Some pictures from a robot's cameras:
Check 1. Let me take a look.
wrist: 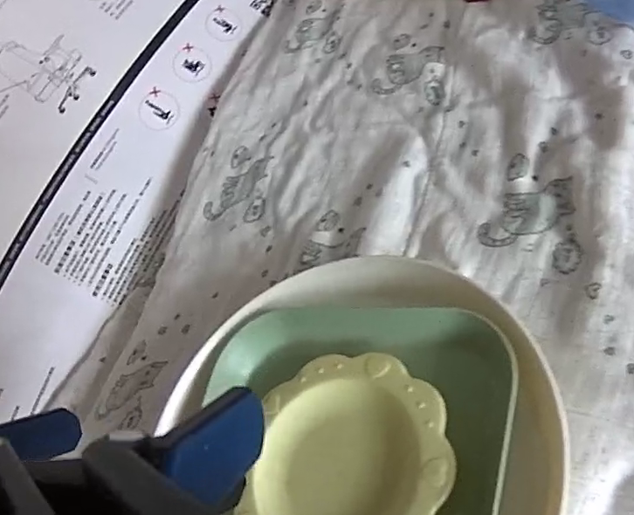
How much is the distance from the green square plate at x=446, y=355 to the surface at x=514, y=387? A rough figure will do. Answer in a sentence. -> Going straight from the green square plate at x=446, y=355 to the surface at x=514, y=387 covers 3 cm.
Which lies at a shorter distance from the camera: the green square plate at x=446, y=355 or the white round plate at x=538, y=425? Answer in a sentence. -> Comparing how far the green square plate at x=446, y=355 and the white round plate at x=538, y=425 are from the camera, the nearer is the white round plate.
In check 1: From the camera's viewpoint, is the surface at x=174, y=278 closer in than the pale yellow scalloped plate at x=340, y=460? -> No
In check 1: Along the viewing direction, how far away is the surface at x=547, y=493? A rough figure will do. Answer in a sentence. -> Looking through the camera, the surface at x=547, y=493 is about 18 cm away.
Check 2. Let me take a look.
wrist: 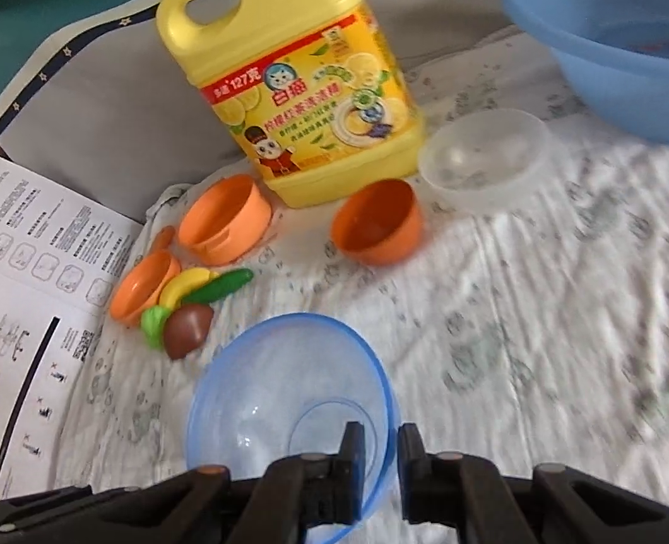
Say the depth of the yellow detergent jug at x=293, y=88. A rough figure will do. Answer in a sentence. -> Looking through the camera, the yellow detergent jug at x=293, y=88 is about 33 cm away.
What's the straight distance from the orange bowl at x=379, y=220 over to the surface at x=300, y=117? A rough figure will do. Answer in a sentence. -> The distance from the orange bowl at x=379, y=220 to the surface at x=300, y=117 is 10 cm.
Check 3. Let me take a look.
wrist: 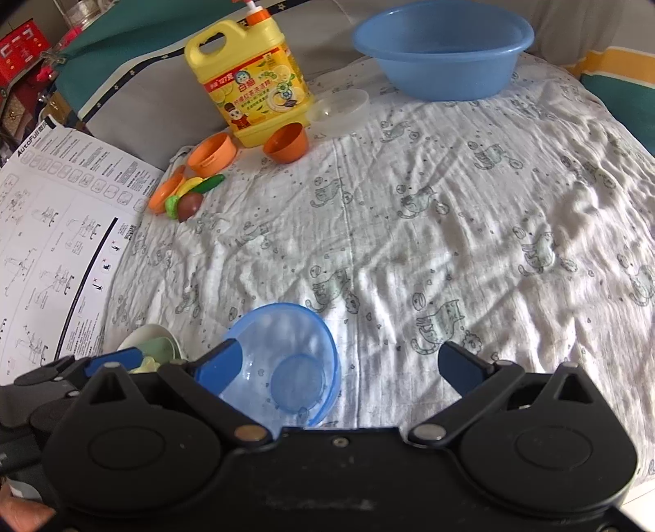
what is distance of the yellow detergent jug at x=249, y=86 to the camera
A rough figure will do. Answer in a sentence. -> The yellow detergent jug at x=249, y=86 lies at roughly 39 cm from the camera.
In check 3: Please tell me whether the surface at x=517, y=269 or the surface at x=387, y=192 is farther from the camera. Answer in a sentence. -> Between the surface at x=517, y=269 and the surface at x=387, y=192, the one lying at greater depth is the surface at x=387, y=192.
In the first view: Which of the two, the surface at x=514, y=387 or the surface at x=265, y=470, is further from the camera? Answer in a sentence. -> Of the two, the surface at x=514, y=387 and the surface at x=265, y=470, the farther is the surface at x=265, y=470.
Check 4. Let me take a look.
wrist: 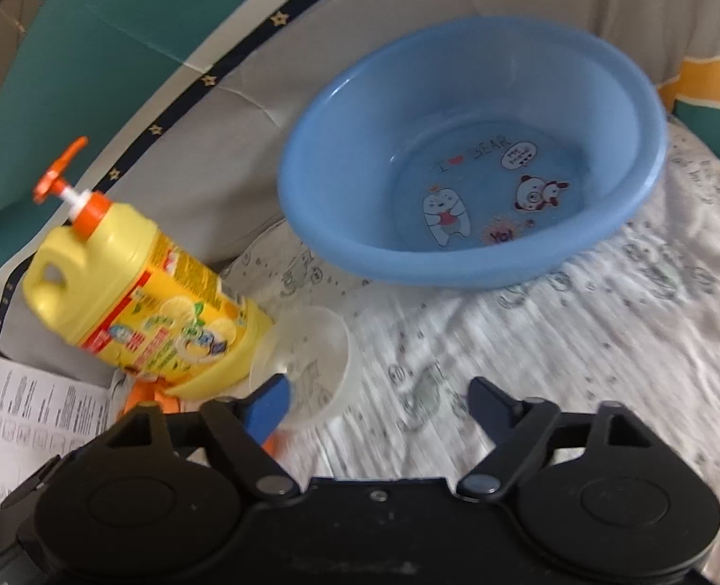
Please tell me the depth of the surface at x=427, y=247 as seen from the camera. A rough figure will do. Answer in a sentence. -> Relative to the camera, the surface at x=427, y=247 sits at a depth of 28 cm.
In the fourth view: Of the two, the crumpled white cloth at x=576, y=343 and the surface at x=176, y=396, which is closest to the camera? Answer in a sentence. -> Measured from the camera, the closer of the crumpled white cloth at x=576, y=343 and the surface at x=176, y=396 is the crumpled white cloth at x=576, y=343.
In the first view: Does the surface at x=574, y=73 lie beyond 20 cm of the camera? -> Yes
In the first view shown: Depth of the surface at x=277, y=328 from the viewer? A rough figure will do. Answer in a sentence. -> In camera coordinates, the surface at x=277, y=328 has a depth of 29 cm.
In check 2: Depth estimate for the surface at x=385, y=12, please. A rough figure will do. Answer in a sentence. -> The surface at x=385, y=12 appears at a camera distance of 42 cm.
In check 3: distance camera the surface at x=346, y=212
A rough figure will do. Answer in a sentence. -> The image puts the surface at x=346, y=212 at a depth of 32 cm.
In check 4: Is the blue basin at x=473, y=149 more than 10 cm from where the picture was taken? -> Yes
